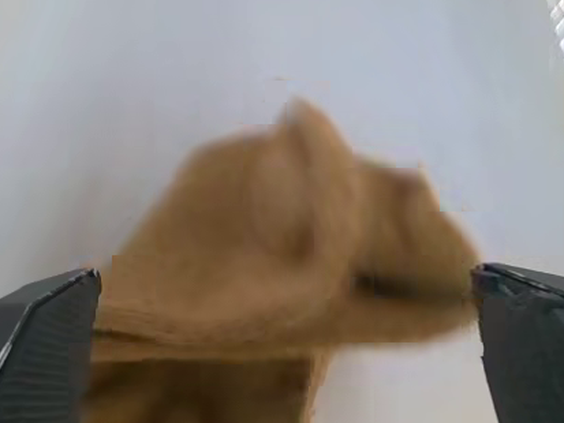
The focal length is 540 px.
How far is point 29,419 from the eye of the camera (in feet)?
0.216

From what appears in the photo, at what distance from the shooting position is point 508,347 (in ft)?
0.286

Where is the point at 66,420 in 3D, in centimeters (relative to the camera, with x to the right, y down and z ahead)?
(-3.3, 3.2, 7.9)

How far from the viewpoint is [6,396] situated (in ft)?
0.197

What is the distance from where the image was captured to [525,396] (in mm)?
84

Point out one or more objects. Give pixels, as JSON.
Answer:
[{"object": "sock", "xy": [256, 300]}]

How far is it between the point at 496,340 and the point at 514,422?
0.013m

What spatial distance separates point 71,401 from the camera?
3.22 inches

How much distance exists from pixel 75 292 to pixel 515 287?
7.0cm

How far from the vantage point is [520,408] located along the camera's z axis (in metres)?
0.085

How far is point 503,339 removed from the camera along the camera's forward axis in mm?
89

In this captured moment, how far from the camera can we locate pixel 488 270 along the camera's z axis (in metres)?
0.098

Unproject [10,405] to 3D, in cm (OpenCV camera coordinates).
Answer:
(-3.3, 2.3, 6.1)
